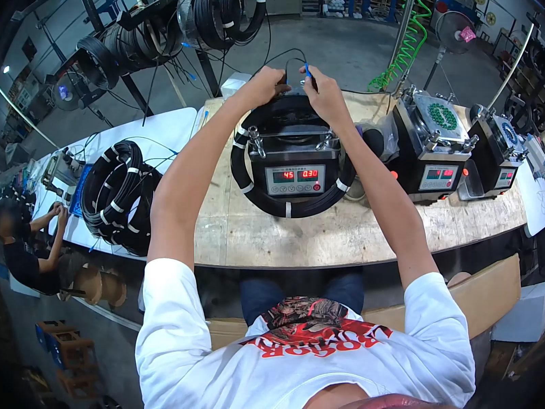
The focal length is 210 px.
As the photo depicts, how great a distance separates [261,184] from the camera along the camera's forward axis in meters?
0.55

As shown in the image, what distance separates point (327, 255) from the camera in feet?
1.98

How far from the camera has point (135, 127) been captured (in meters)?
0.95

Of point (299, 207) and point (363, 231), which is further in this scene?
point (363, 231)

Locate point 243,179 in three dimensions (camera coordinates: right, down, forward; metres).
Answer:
(-0.072, -0.060, 0.508)

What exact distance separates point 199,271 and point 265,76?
4.041 feet

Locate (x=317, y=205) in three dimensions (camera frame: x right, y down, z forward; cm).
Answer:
(11.4, 0.4, 52.1)

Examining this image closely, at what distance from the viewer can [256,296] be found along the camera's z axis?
660mm

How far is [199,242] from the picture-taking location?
0.66 m

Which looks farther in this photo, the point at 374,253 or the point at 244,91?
the point at 374,253

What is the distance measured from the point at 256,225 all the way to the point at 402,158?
1.689 ft

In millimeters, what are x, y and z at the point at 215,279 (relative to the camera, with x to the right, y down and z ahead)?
(-387, 512, 1322)

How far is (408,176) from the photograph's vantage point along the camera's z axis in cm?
54.4

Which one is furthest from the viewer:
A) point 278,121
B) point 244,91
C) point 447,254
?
point 447,254

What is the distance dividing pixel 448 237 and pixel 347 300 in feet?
1.44

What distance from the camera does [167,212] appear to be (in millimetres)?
255

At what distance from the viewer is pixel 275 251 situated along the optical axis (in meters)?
0.62

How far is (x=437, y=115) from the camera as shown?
1.366 feet

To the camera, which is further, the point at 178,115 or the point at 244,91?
the point at 178,115

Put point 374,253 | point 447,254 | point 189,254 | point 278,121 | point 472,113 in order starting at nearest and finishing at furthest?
point 189,254 → point 278,121 → point 374,253 → point 472,113 → point 447,254

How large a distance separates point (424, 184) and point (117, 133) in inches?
59.59

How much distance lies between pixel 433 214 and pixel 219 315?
1.48 meters

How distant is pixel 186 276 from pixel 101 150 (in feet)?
4.17
